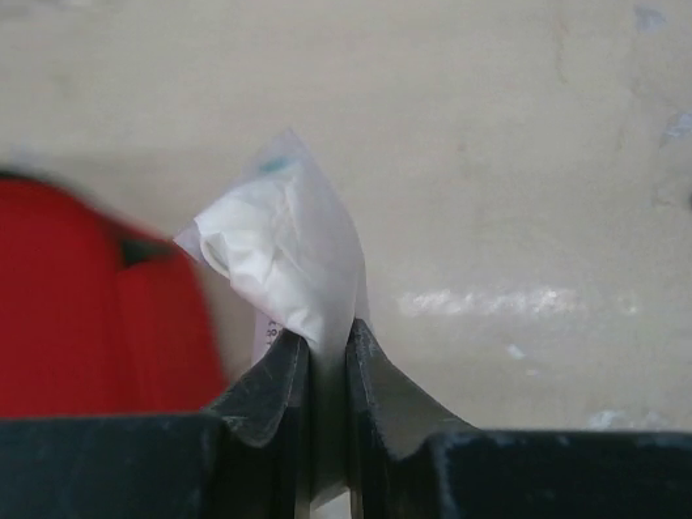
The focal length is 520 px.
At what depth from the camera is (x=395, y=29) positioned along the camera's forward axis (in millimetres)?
316

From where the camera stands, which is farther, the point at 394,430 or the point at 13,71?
the point at 13,71

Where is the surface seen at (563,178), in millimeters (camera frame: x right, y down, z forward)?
(122, -45, 291)

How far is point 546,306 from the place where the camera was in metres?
0.282

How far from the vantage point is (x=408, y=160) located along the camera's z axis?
303mm

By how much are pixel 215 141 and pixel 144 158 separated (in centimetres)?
4.8

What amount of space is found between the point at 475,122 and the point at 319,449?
0.777 feet

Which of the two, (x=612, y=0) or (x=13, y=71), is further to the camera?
(x=13, y=71)

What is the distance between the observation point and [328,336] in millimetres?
121

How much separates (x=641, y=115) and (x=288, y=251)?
0.848 feet

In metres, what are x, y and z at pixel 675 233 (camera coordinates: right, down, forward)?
(0.178, -0.014, 0.279)

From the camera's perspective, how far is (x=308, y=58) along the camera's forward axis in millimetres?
320

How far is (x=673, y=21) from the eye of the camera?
0.972 feet

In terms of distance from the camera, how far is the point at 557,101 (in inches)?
11.71

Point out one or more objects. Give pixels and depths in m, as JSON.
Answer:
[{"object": "white packet", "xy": [287, 241], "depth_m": 0.123}]

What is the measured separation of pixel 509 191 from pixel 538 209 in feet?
0.062

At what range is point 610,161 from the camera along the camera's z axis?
0.289m

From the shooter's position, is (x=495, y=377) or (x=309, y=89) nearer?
(x=495, y=377)
